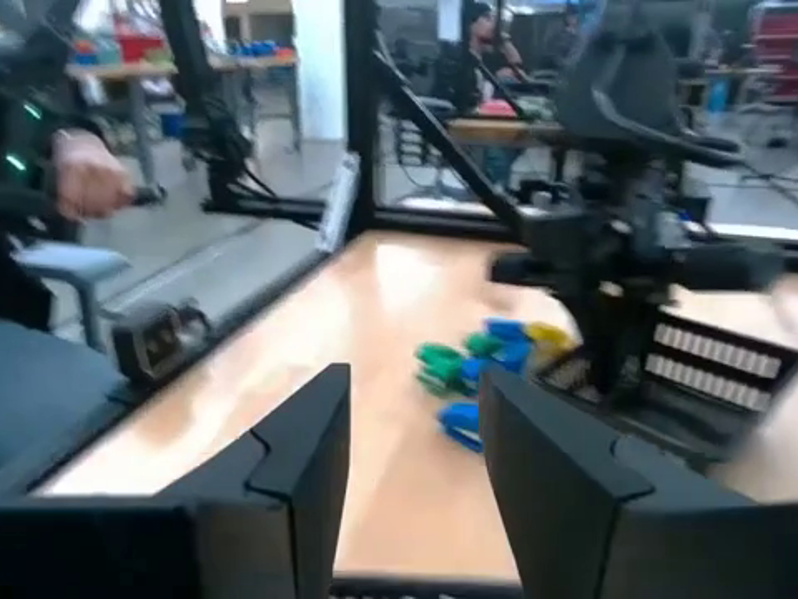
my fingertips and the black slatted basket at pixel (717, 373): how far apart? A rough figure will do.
0.36 m
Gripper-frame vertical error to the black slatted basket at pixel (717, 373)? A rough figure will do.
0.13 m down
